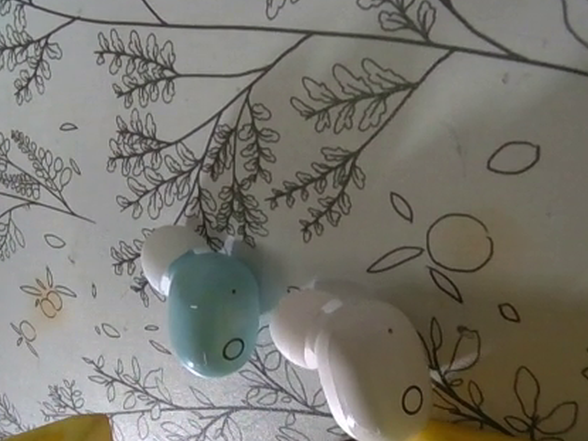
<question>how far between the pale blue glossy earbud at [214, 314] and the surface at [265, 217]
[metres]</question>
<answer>0.018 metres</answer>
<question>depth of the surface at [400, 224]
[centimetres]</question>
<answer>8.3 centimetres</answer>
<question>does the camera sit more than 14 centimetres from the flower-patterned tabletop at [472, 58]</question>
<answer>Nope</answer>
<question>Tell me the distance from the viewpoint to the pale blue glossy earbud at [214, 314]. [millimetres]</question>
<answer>88 millimetres</answer>
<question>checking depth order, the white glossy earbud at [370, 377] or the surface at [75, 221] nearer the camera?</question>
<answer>The white glossy earbud at [370, 377]</answer>
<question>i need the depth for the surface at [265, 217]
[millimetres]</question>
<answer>94 millimetres</answer>
